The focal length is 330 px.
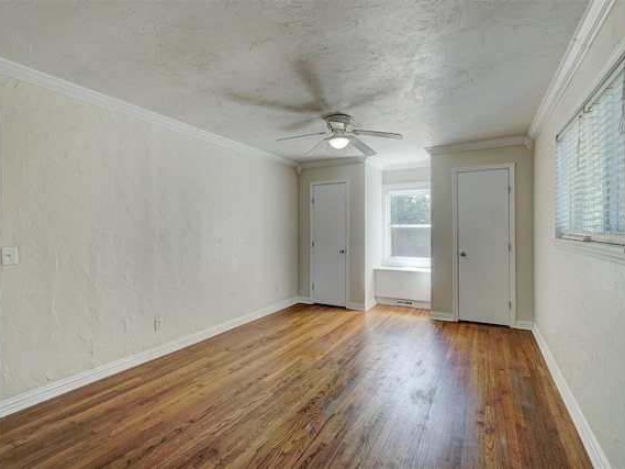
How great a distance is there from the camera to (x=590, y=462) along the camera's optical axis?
176 centimetres

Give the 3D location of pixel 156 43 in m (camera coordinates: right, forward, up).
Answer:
(-0.96, 2.07, 1.19)

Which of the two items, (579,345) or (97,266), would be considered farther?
(97,266)

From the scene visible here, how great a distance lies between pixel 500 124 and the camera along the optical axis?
11.7 feet

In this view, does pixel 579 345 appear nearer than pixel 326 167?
Yes

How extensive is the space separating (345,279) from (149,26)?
13.7 ft

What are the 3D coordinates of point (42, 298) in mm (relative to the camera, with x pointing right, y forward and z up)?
(-2033, 2532, -479)

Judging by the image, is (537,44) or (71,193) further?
(71,193)

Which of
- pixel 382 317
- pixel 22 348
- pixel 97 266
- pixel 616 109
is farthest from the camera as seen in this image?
pixel 382 317

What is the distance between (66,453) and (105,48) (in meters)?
2.46

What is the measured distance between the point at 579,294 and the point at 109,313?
3.67m

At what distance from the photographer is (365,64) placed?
2.30m

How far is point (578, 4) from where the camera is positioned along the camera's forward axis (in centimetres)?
168

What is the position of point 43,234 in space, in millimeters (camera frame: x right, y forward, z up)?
(-2031, 2539, 1)

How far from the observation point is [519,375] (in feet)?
9.31

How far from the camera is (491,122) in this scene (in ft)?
11.5

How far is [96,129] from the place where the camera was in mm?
2873

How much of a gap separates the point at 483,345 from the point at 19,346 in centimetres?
416

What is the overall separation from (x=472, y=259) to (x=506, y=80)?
8.22ft

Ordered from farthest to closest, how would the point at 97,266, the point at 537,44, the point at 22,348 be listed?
the point at 97,266, the point at 22,348, the point at 537,44

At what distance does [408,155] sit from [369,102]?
218cm

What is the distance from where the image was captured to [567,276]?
7.97ft

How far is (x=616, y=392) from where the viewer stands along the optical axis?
5.01ft
